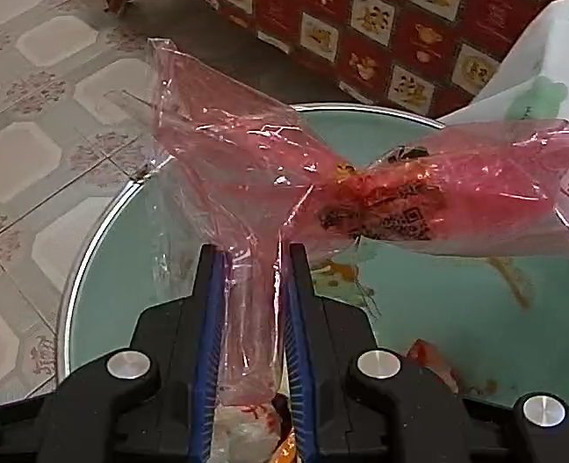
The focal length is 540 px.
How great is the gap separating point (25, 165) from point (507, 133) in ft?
3.452

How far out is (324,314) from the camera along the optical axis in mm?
97

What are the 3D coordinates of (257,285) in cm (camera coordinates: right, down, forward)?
(-0.6, 1.3, 12.5)

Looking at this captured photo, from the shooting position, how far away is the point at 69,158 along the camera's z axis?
101.6 cm

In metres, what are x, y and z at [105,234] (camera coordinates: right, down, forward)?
(-0.075, 0.003, 0.221)

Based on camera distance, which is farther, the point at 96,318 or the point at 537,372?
the point at 537,372

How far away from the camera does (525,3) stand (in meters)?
0.604

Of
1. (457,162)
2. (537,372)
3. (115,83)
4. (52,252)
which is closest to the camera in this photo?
(457,162)

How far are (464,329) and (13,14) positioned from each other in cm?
148.2

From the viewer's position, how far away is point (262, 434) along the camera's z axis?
0.300 m

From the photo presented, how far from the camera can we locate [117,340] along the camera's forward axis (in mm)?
232

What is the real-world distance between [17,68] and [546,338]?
1298 mm

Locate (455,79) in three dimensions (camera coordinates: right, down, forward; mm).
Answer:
(259, -219, 762)

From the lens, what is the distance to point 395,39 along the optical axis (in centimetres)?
78.8

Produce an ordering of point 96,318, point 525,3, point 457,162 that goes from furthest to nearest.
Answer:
point 525,3
point 96,318
point 457,162

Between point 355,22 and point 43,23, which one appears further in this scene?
point 43,23

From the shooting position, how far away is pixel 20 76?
45.48 inches

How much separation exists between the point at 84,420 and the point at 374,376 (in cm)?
4.2

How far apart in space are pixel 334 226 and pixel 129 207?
13.0 centimetres

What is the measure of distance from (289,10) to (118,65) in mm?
493

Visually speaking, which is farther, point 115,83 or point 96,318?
point 115,83

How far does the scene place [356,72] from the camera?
0.892 metres

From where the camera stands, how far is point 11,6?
1.336m
